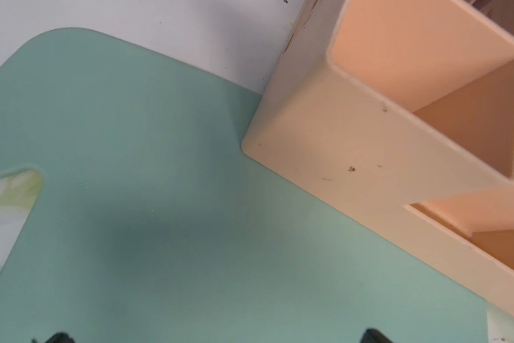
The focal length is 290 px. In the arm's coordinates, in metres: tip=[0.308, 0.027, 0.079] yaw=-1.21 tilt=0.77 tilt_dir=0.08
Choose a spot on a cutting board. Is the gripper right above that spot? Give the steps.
Cutting board: at (168, 183)
Where the gripper would land: (185, 294)
Gap right in the picture: about -0.011 m
Gap up in the picture: about 0.056 m
Picture right, in the arm's axes = (cos(yaw), sin(yaw)) = (cos(-1.21), sin(-1.21)) = (0.353, -0.936)
Picture up, in the arm's axes = (-sin(yaw), cos(yaw)) = (0.936, 0.353)
Move = gap right * picture right + gap up * picture up = -0.011 * (0.353, -0.936) + 0.056 * (0.936, 0.353) = (0.049, 0.030) m
New position = tip + move = (0.308, 0.027) + (0.049, 0.030) = (0.357, 0.057) m
Length of the move = sqrt(0.049^2 + 0.030^2) = 0.057 m
Lined up (within 0.02 m)? 0.057 >= 0.02, so no
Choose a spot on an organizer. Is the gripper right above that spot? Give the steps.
Organizer: at (373, 137)
Where the gripper would land: (185, 294)
Gap right in the picture: about 0.057 m
Gap up in the picture: about 0.061 m
Picture right, in the arm's axes = (cos(yaw), sin(yaw)) = (cos(-1.21), sin(-1.21)) = (0.353, -0.936)
Picture up, in the arm's axes = (-sin(yaw), cos(yaw)) = (0.936, 0.353)
Move = gap right * picture right + gap up * picture up = 0.057 * (0.353, -0.936) + 0.061 * (0.936, 0.353) = (0.077, -0.032) m
New position = tip + move = (0.308, 0.027) + (0.077, -0.032) = (0.385, -0.005) m
Length of the move = sqrt(0.077^2 + (-0.032)^2) = 0.083 m
Lined up (within 0.02 m)? 0.083 >= 0.02, so no
